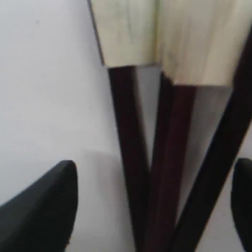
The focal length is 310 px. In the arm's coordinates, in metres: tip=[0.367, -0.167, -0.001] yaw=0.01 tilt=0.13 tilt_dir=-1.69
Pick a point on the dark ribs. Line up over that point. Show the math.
Dark ribs: pixel (171, 146)
Spot straight below the gripper: (153, 183)
Gap right in the picture: about 0.006 m
Gap up in the picture: about 0.020 m
Picture right, in the arm's axes = (cos(yaw), sin(yaw)) = (cos(0.01), sin(0.01)) = (1.000, 0.010)
Picture up, in the arm's axes = (-sin(yaw), cos(yaw)) = (-0.010, 1.000)
Move = gap right * picture right + gap up * picture up = 0.006 * (1.000, 0.010) + 0.020 * (-0.010, 1.000) = (0.006, 0.020) m
Goal = tip + move = (0.367, -0.167) + (0.006, 0.020) = (0.373, -0.147) m
Distance to move = sqrt(0.006^2 + 0.020^2) = 0.021 m
Lined up before moving (within 0.02 m)? 0.021 >= 0.02, so no
